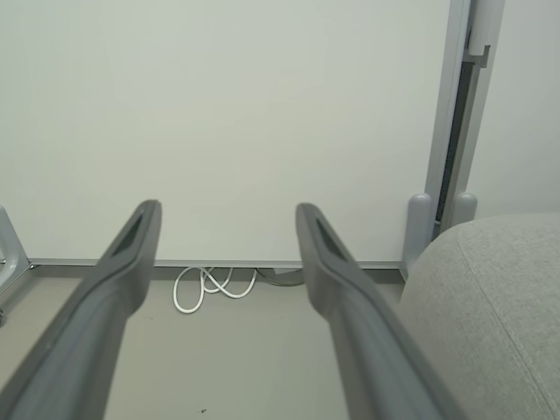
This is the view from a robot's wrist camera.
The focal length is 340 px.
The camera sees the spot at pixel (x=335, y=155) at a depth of 65.5cm.
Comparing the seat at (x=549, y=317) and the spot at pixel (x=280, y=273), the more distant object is the spot at pixel (x=280, y=273).
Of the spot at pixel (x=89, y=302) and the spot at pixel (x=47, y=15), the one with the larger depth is the spot at pixel (x=47, y=15).
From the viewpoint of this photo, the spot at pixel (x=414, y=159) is 65.8cm away.
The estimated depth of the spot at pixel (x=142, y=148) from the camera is 65.5cm.
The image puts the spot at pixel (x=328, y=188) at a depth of 69.0cm.
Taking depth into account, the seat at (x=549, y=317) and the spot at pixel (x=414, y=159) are 41.2cm apart.
